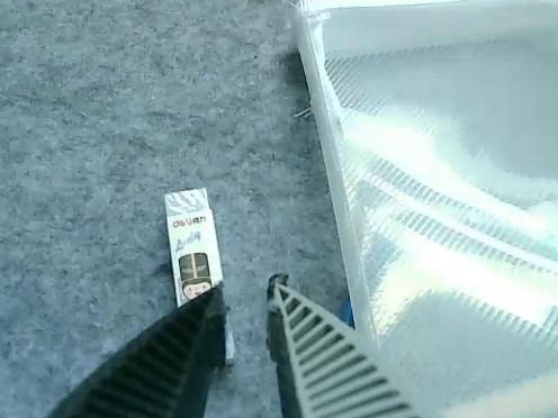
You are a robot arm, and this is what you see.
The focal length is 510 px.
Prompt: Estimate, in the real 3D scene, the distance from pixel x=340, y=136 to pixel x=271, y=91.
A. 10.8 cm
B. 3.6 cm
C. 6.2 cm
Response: B

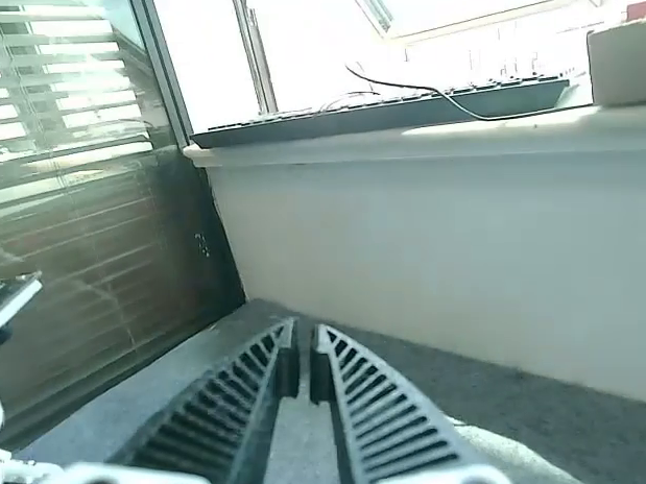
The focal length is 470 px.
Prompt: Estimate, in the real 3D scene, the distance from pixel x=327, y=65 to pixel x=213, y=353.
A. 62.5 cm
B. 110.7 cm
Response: A

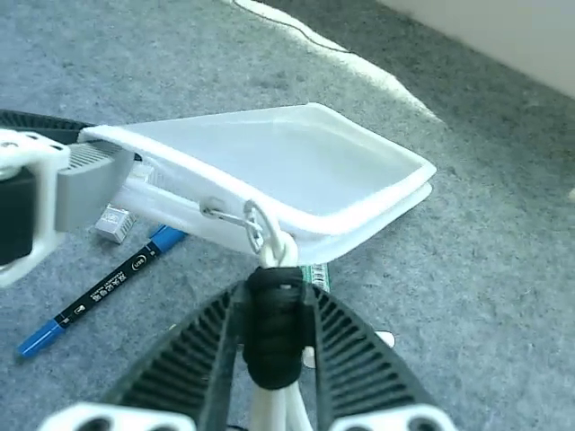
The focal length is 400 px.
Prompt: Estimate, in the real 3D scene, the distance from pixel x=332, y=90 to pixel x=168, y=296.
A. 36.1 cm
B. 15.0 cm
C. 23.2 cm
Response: C

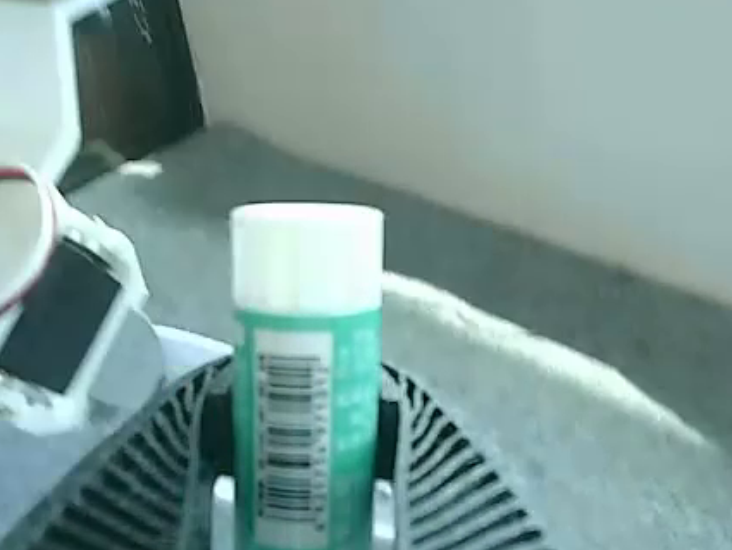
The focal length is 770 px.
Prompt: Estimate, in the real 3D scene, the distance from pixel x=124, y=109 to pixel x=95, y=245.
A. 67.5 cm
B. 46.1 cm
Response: A

